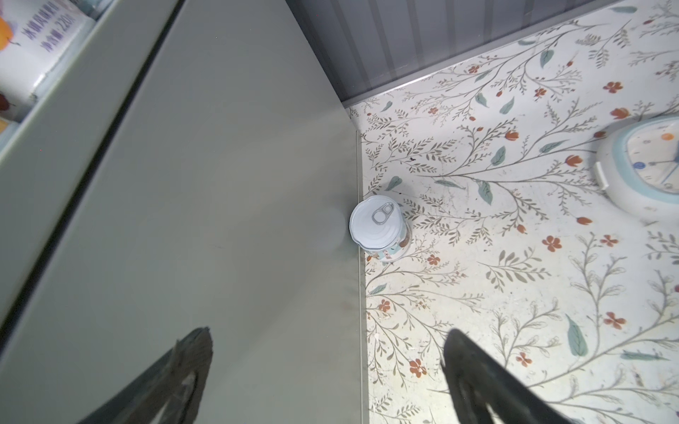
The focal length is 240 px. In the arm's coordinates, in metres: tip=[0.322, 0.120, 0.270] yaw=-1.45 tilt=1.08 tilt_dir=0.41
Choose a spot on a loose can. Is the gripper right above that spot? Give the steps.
Loose can: at (378, 225)
Going straight down, the gripper lands at: (425, 350)
Error right in the picture ≈ -0.022 m
Error up in the picture ≈ 0.138 m
Picture right, in the arm's axes = (cos(yaw), sin(yaw)) = (cos(-1.45), sin(-1.45)) = (0.121, -0.993)
Picture up, in the arm's axes = (-sin(yaw), cos(yaw)) = (0.993, 0.121)
Move = error right × picture right + error up × picture up = -0.022 × (0.121, -0.993) + 0.138 × (0.993, 0.121) = (0.134, 0.039) m
New position = tip + move = (0.322, 0.120) + (0.134, 0.039) = (0.456, 0.159) m
Distance to move = √(0.134² + 0.039²) = 0.140 m
Lined up (within 0.02 m)? 0.140 ≥ 0.02, so no
